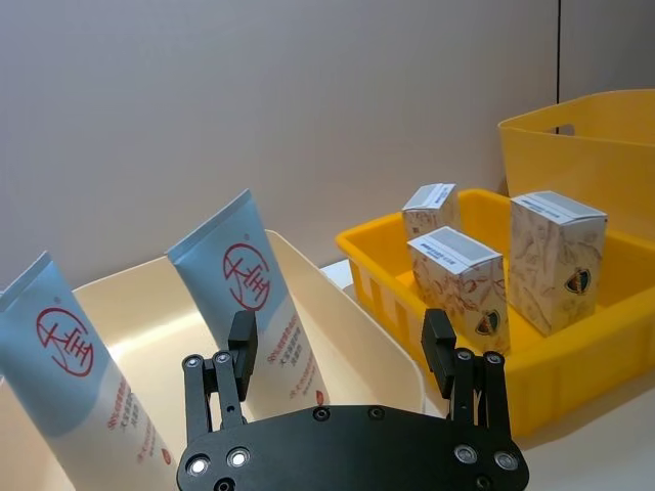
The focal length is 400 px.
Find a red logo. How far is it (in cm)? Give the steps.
Location: (62, 332)
Edge pixels: (44, 310), (89, 372)
Apparent size = √((89 - 44)² + (372 - 310)²) = 77 px
Actual size ≈ 3.8 cm
Depth = focal length × actual size / apparent size = 400 × 3.8 / 77 = 19.7 cm
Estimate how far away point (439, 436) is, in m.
0.117
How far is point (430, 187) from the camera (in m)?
0.389
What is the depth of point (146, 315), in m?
0.445
